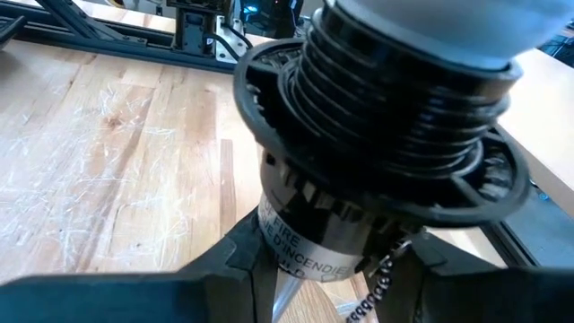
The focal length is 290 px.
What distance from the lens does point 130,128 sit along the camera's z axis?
1.008 ft

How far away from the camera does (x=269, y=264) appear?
80mm

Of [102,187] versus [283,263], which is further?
[102,187]

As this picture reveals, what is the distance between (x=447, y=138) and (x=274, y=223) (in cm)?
4.4

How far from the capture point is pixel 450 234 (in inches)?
13.28

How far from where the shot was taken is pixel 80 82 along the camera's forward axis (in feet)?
1.098

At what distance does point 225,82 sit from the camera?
425mm

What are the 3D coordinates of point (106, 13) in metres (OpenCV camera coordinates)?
(-0.276, -0.230, 0.438)

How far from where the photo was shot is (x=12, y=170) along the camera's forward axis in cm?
23.8

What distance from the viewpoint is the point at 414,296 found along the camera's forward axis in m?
0.061

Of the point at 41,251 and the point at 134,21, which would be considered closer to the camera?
the point at 41,251

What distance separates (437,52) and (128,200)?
0.262 metres

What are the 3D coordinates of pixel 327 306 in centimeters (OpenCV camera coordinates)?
(3.3, 11.5, 23.4)

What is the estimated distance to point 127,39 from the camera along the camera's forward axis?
1.247 ft

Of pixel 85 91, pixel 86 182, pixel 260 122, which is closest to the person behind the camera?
pixel 260 122

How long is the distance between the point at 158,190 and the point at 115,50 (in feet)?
0.788

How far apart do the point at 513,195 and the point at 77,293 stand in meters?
0.074

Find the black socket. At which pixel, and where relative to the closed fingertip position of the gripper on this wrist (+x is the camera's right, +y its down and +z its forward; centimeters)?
[377, 153], offset (0.7, -2.1, -5.2)
